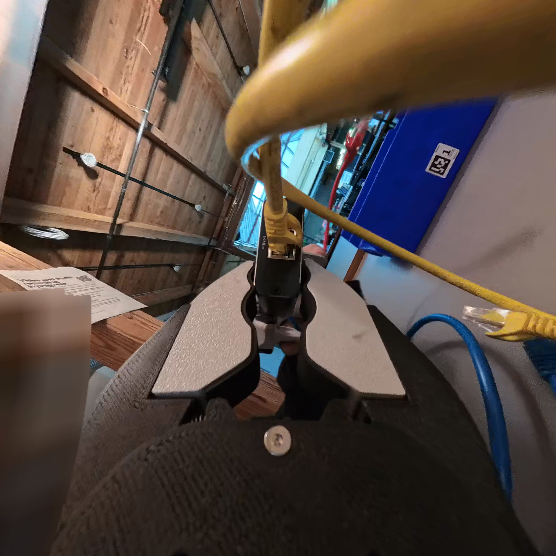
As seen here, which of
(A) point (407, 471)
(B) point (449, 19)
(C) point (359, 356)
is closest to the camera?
(B) point (449, 19)

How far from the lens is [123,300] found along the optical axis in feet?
3.382

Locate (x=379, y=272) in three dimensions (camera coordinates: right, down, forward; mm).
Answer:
(214, -12, 491)

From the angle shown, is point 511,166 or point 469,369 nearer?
point 469,369

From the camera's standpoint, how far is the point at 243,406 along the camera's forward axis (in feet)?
2.642

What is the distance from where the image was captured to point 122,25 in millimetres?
2243

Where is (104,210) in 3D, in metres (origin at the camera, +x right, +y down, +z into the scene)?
(-2.151, -0.837, 2.901)

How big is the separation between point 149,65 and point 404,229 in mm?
3664

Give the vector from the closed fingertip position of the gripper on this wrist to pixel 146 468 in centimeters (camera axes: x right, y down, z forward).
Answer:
(-2.6, 4.5, -9.9)

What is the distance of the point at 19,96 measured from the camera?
105.9 centimetres

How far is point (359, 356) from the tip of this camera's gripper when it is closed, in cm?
8.2

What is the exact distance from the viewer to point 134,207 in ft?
10.823

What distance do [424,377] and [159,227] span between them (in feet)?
13.844

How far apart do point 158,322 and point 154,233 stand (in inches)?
118.02

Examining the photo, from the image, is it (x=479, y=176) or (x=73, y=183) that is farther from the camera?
(x=73, y=183)

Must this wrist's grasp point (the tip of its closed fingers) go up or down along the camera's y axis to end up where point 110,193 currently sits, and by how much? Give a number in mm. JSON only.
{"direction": "up", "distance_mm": 1036}

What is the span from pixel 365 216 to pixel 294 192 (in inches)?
10.77

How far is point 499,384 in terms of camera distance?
0.478 feet

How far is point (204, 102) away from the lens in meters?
3.726

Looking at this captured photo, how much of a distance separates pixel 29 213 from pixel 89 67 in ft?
4.764

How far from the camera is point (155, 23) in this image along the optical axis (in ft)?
8.255

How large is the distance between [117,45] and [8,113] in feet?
6.479

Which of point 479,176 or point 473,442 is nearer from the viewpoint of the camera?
point 473,442

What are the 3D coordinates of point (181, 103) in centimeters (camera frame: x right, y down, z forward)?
(-136.9, -247.6, 331.6)

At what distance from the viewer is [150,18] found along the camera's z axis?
96.49 inches

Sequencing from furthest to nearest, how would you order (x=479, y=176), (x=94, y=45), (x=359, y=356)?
(x=94, y=45), (x=479, y=176), (x=359, y=356)

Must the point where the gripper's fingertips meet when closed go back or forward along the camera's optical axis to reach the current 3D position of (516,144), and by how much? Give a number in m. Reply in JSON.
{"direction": "forward", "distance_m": 0.089}
